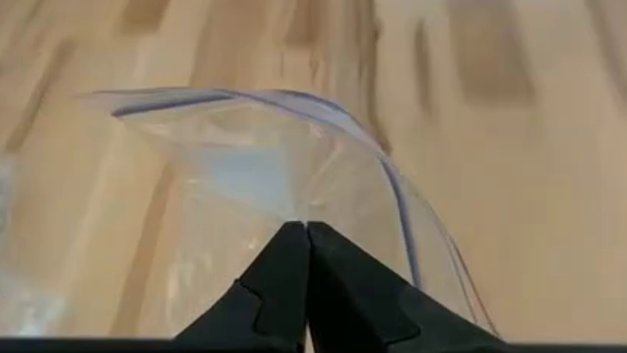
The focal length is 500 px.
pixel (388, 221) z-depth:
0.278 m.
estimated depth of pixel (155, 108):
0.337 m.
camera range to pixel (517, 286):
0.254 m.
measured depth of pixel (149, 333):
0.249 m.
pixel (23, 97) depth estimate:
0.354 m.
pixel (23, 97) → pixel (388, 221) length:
0.284 m.
